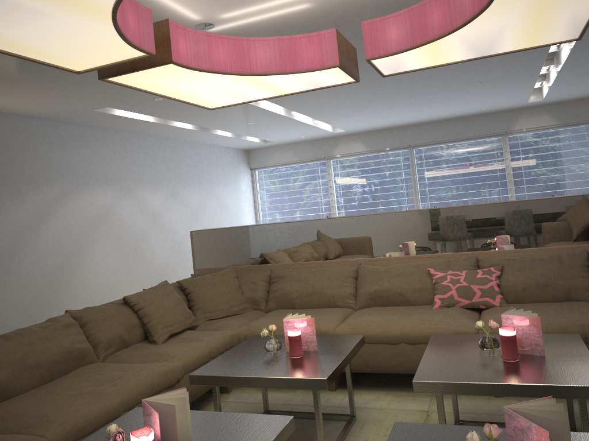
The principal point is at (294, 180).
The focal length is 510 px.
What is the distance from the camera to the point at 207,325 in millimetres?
3401

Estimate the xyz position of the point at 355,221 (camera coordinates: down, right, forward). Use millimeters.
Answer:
(307, 456, 3818)

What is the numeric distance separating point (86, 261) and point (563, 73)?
263 inches

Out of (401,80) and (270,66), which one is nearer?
(270,66)

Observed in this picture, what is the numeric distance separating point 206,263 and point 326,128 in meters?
5.70

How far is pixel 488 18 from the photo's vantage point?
94.0 inches

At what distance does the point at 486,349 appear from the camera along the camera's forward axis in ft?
7.17

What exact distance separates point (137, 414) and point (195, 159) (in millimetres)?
7634

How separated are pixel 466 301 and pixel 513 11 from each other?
1695 mm

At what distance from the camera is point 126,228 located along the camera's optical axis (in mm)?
7361

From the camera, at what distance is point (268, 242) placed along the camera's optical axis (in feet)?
13.4

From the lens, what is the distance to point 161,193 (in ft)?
27.0

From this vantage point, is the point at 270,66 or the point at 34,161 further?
the point at 34,161

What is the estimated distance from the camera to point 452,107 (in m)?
8.39

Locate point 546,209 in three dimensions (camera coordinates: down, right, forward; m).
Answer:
(0.19, 1.66, 3.35)

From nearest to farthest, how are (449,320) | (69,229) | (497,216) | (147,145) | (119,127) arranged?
(449,320), (497,216), (69,229), (119,127), (147,145)

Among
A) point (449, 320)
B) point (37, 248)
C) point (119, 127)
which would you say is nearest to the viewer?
point (449, 320)

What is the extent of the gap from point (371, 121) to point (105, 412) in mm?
7507

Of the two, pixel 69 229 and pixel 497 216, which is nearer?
pixel 497 216

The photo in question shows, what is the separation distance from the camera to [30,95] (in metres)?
5.08

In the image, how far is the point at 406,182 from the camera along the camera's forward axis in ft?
33.6

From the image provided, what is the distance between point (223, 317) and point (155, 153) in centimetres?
518

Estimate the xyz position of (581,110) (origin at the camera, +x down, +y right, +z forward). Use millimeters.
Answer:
(-1237, 5059, 8973)
